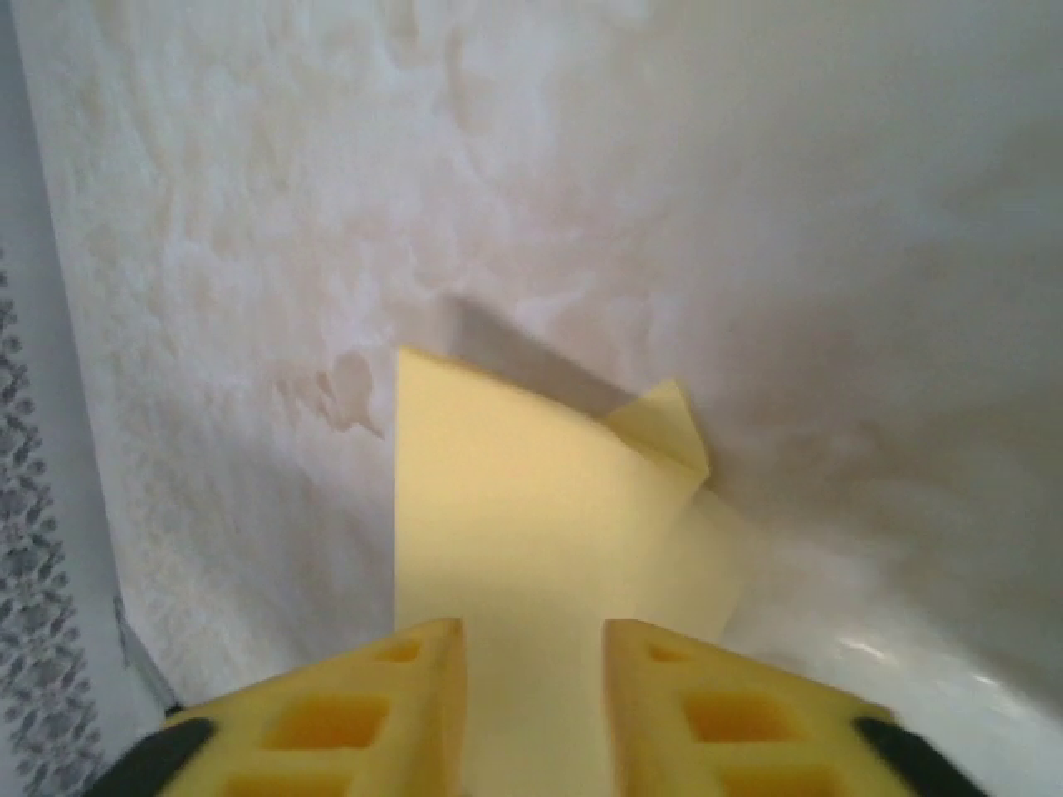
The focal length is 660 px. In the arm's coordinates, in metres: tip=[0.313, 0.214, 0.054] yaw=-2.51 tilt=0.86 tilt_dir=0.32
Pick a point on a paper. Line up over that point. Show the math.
Paper: at (543, 515)
Spot straight below the gripper: (706, 561)
Offset right in the picture ≈ -0.040 m
Offset up in the picture ≈ 0.000 m
Picture right, in the arm's axes = (cos(yaw), sin(yaw)) = (cos(-2.51), sin(-2.51)) = (-0.807, -0.590)
Picture up, in the arm's axes = (-sin(yaw), cos(yaw)) = (0.590, -0.807)
Move = offset right × picture right + offset up × picture up = -0.040 × (-0.807, -0.590) + 0.000 × (0.590, -0.807) = (0.032, 0.024) m
Target = tip + move = (0.313, 0.214) + (0.032, 0.024) = (0.345, 0.238) m
Distance to move = √(0.032² + 0.024²) = 0.040 m
Lined up to begin with (within 0.02 m)? 0.040 ≥ 0.02, so no
